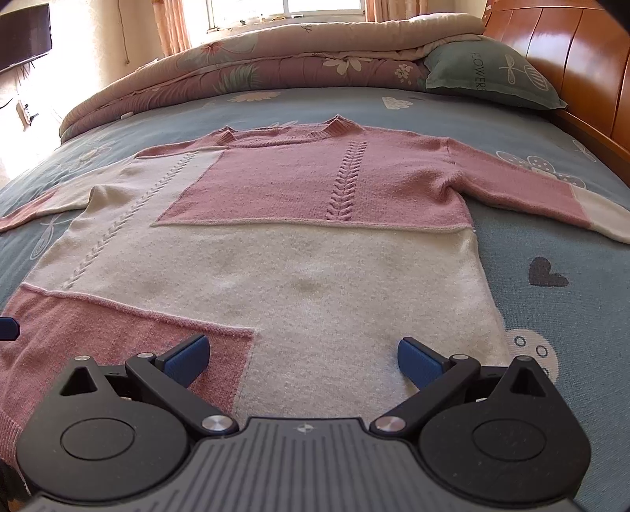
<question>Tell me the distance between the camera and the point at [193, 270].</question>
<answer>I'd say 204 millimeters.</answer>
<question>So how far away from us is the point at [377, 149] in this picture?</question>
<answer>Depth: 331 millimeters.</answer>
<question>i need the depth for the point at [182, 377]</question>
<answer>Estimated at 103 millimeters.</answer>
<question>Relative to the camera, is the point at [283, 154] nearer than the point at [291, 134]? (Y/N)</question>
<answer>Y</answer>
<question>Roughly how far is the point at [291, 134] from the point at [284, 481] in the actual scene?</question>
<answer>I get 435 millimeters.</answer>
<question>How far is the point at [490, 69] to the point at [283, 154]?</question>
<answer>675 millimeters or so.</answer>
